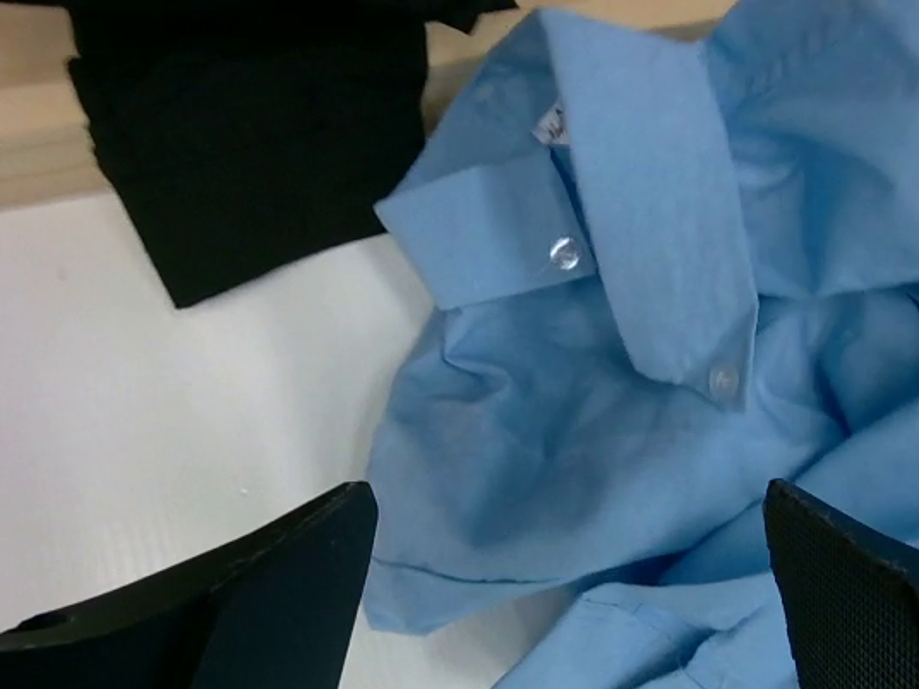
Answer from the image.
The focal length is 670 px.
Prompt: How far forward along the gripper's axis does the turned-out collar at pixel 660,221 sit relative to the gripper's fingertips? Give it in inches. Round it. Tell me briefly.
Response: 4 inches ahead.

Prompt: Is the gripper's aim off the turned-out collar at pixel 660,221 by no more than 0.65 inches? Yes or no?
Response: no

